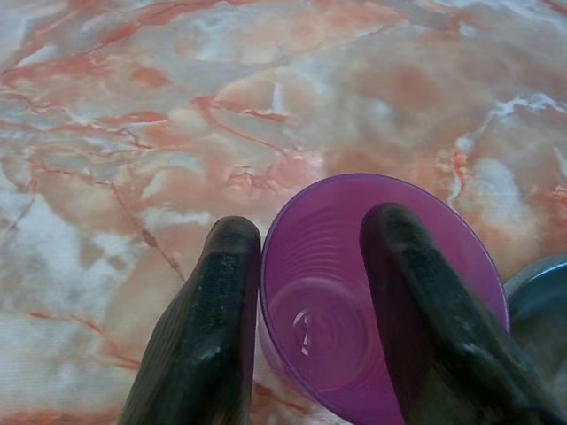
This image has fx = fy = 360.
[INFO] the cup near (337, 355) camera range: 15.4 centimetres.
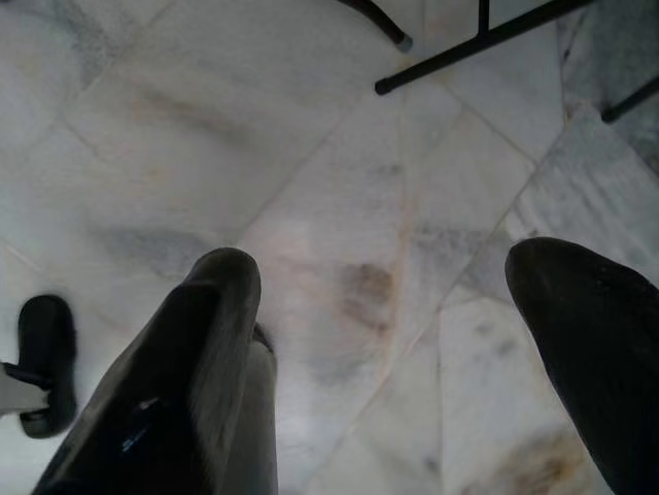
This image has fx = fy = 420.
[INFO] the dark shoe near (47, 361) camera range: 56.4 centimetres.
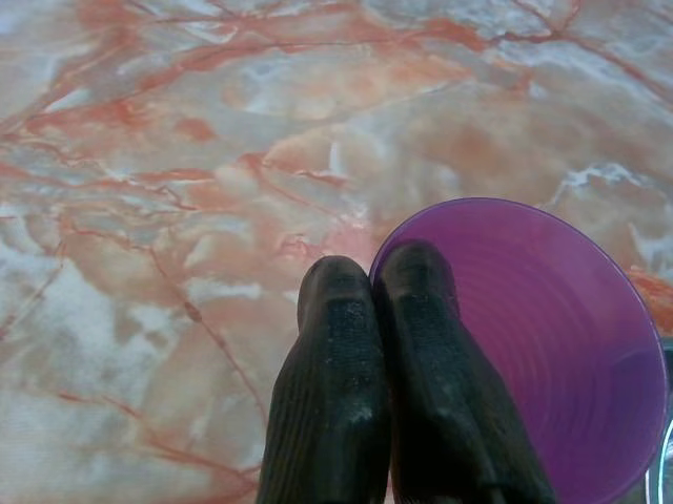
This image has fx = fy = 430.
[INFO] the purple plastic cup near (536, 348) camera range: 12.8 centimetres.
